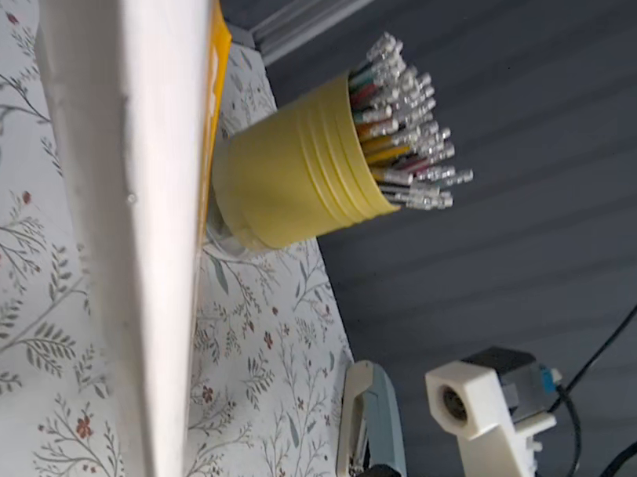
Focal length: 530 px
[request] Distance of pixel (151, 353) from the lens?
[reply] From where the picture was taken, pixel (151, 353) is about 0.081 meters away.
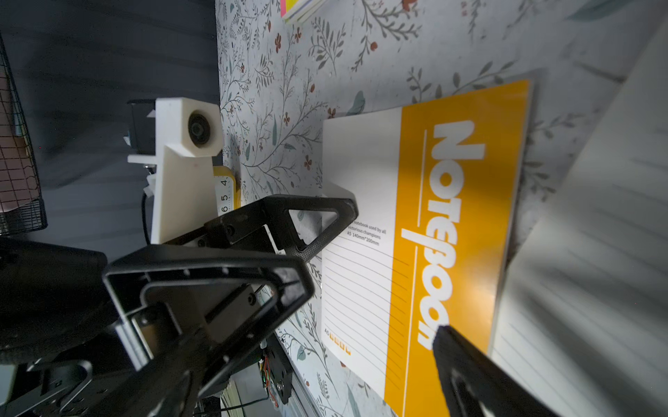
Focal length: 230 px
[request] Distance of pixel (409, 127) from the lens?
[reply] From where the picture was taken, pixel (409, 127) is about 0.140 meters away.
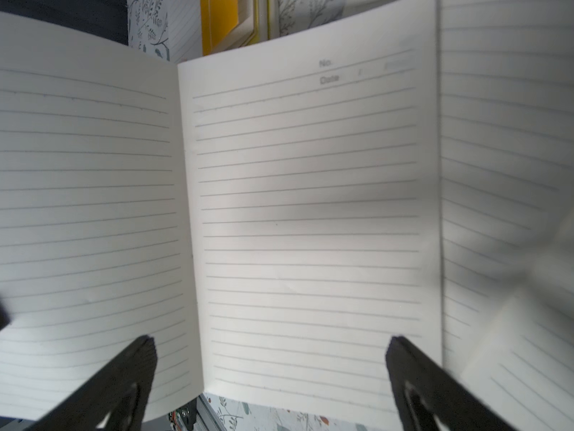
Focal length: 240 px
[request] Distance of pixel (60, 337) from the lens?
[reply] From where the picture was taken, pixel (60, 337) is about 0.126 meters away.
